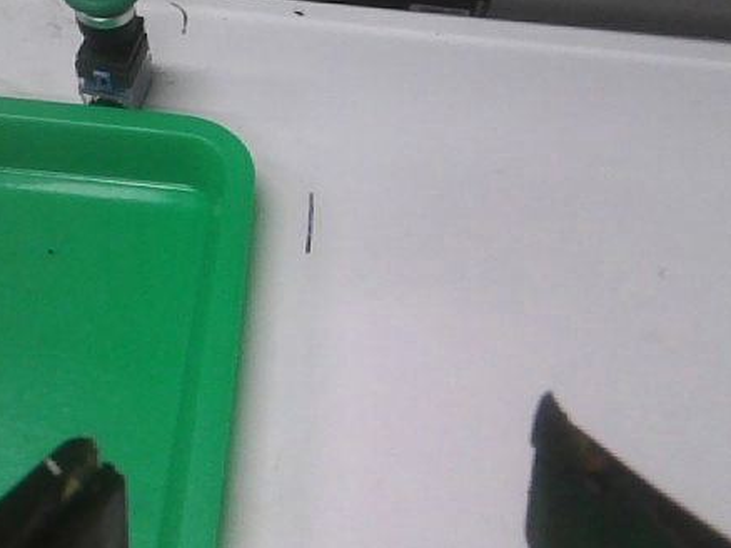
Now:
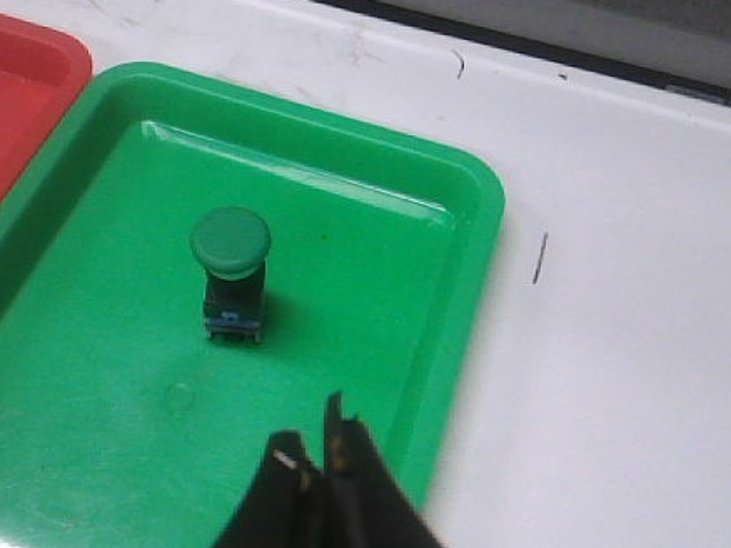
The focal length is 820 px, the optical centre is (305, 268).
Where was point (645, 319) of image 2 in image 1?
[431, 266]
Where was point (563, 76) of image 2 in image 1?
[298, 12]
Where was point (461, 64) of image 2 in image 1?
[183, 16]
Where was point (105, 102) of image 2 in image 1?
out of view
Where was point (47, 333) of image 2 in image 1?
out of view
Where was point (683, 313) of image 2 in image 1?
[469, 250]
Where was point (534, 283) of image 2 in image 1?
[308, 252]
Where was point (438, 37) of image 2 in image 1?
out of view
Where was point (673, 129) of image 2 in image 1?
[423, 51]
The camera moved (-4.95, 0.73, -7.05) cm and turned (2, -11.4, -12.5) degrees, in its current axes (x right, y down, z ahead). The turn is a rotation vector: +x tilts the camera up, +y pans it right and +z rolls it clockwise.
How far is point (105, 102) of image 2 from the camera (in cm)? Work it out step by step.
In image 1: out of view, so can't triangulate
Depth by eye ≈ 49.6 cm
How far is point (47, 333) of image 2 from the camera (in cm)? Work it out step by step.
In image 1: out of view, so can't triangulate
Depth by eye ≈ 43.3 cm
